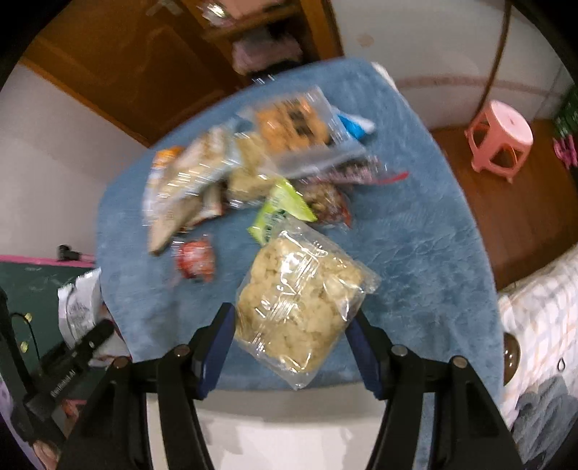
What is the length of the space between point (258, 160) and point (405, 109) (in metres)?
0.208

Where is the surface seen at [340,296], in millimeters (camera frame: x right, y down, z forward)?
(25, 23, 106)

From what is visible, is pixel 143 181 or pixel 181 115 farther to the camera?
pixel 181 115

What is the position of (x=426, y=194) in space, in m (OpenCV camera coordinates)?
(0.144, -0.057, 0.196)

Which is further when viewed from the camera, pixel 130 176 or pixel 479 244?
pixel 130 176

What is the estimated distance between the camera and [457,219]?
18.1cm

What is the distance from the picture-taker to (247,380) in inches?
8.33

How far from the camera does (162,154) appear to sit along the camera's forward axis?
1.034ft

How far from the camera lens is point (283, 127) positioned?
207mm

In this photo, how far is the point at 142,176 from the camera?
0.352 m

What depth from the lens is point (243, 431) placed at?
0.173 metres

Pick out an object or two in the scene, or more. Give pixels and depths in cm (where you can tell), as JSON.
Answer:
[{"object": "green packet", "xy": [282, 209], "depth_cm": 20.6}, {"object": "pink stool", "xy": [500, 139]}, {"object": "small red packet", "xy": [195, 260], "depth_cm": 24.9}, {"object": "blue cloth", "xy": [415, 235], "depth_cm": 19.3}]

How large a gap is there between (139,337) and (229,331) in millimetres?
289

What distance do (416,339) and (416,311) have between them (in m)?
0.027

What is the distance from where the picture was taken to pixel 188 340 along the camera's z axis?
0.246 meters

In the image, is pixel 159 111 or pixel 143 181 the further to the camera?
pixel 159 111
